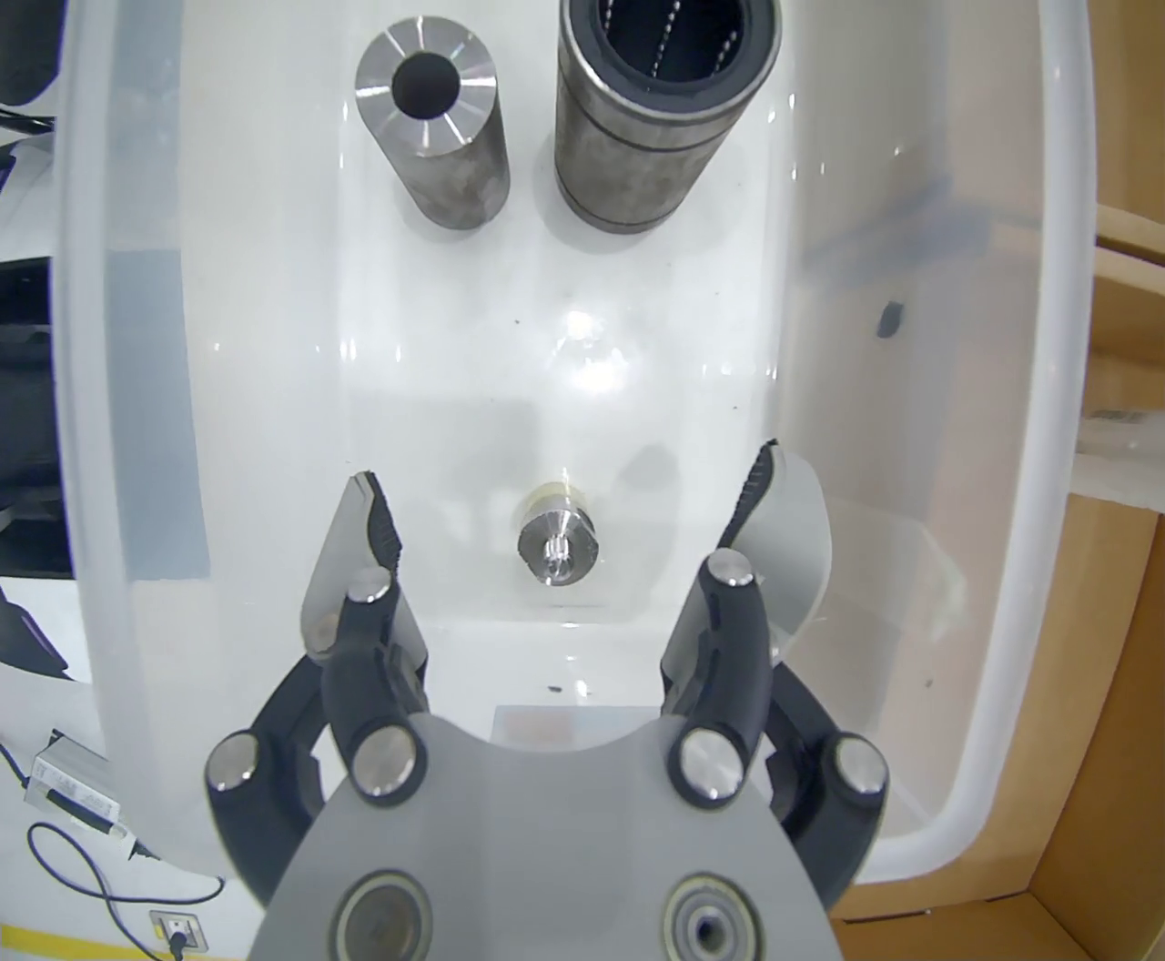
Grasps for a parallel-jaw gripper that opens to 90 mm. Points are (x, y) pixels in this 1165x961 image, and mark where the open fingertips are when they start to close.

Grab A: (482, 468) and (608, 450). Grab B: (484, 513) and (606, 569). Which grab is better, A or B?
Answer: B

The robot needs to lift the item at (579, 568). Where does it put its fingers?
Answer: [[492, 532], [616, 514]]

